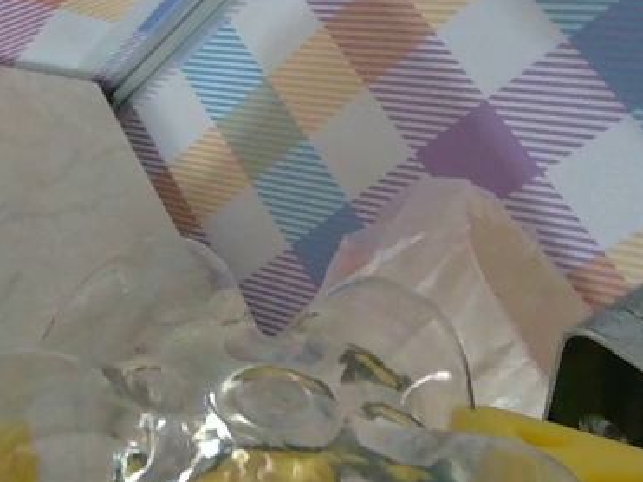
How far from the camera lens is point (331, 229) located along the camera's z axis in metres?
0.75

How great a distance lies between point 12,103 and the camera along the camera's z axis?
64.4 centimetres

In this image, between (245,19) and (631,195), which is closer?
(631,195)

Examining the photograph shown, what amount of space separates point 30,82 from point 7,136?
0.335 ft

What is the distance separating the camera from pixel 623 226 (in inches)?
25.09

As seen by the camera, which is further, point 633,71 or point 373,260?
point 633,71

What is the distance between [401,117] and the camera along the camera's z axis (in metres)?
0.71

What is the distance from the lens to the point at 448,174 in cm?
69.7

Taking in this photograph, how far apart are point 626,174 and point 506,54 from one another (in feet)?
0.50

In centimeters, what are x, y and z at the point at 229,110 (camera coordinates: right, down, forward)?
(-10.9, -15.6, 79.7)

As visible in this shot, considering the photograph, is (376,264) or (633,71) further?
(633,71)

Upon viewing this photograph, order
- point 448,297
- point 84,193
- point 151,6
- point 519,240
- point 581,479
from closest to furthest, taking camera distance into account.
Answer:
point 581,479 < point 448,297 < point 519,240 < point 84,193 < point 151,6

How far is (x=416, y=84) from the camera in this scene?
70.3 centimetres

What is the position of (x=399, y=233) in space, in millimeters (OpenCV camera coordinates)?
(50, -6, 461)

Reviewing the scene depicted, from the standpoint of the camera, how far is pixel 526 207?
669mm

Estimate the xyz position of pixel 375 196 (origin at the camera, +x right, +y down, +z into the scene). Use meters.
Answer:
(0.055, -0.047, 0.731)

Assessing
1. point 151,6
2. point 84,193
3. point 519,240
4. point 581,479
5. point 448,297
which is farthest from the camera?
point 151,6

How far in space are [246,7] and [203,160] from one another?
0.619ft

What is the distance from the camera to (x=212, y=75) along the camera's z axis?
80.3cm

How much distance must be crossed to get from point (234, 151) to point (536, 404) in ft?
1.65

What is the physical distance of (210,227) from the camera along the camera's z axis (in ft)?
2.69

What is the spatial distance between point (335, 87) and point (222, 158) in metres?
0.16

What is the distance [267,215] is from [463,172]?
22.5 cm
